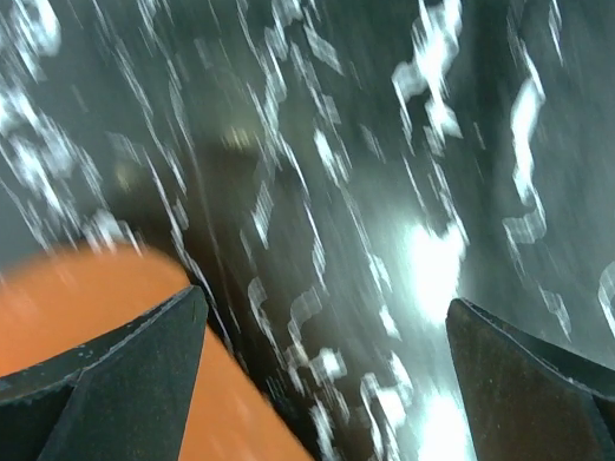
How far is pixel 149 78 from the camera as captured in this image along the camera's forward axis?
231 millimetres

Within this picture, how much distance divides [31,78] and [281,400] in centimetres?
23.2

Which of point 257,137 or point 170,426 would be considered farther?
point 257,137

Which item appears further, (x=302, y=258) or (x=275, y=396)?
(x=275, y=396)

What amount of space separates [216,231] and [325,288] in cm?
6.8

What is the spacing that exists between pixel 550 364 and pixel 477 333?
3.1cm

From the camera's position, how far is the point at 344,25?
0.674 ft

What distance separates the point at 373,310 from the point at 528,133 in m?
0.12

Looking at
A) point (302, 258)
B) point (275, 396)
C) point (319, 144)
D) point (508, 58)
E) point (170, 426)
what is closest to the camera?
point (170, 426)

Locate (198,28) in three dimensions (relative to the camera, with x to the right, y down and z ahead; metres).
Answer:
(-0.050, -0.093, 0.218)

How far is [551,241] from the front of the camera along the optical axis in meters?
0.23

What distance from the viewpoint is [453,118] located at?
21.2 cm

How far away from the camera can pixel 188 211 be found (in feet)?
0.84

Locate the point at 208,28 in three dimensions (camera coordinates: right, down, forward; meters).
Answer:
(-0.045, -0.092, 0.217)

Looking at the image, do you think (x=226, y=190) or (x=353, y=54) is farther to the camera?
(x=226, y=190)

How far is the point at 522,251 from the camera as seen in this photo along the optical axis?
22.9 cm

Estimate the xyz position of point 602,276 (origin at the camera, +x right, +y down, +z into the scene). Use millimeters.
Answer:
(150, 23, 227)

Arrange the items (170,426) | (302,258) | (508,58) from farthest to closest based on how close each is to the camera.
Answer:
(302,258)
(508,58)
(170,426)

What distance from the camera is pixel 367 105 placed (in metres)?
0.22

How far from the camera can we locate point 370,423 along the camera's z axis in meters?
0.29

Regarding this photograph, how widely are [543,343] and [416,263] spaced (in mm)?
143

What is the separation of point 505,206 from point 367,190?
68 mm

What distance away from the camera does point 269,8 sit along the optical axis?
20.9 cm
